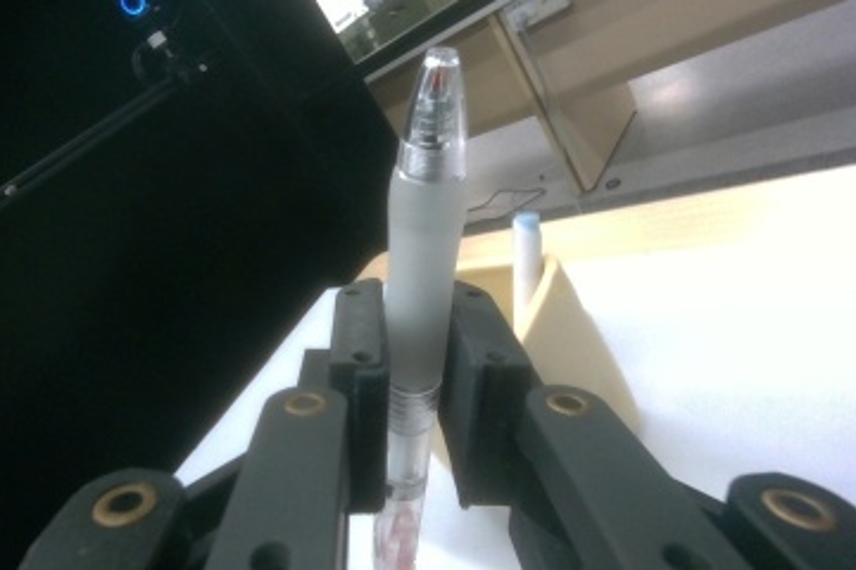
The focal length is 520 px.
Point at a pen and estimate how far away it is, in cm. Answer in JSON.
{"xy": [429, 174], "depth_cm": 7.2}
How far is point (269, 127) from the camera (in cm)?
144.6
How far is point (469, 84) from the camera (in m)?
1.738
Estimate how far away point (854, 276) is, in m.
0.265
